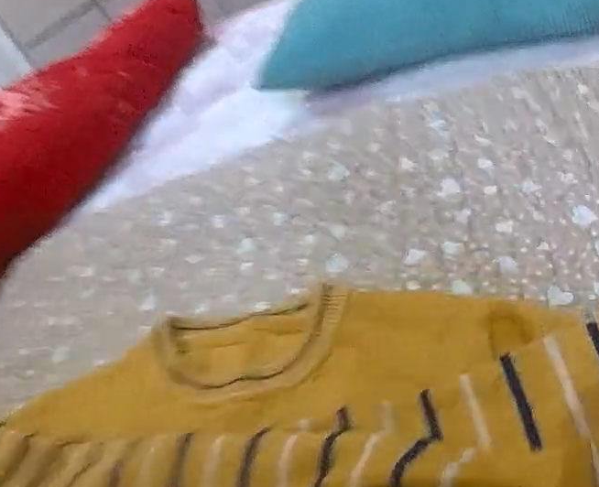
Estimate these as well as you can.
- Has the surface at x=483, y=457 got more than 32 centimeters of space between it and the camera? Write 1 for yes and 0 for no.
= 0
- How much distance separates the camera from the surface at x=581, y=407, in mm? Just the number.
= 208
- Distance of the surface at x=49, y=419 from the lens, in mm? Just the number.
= 364
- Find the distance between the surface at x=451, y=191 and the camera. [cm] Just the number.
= 38.9
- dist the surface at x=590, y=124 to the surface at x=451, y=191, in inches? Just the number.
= 5.4
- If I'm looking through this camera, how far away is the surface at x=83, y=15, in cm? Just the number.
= 203.3
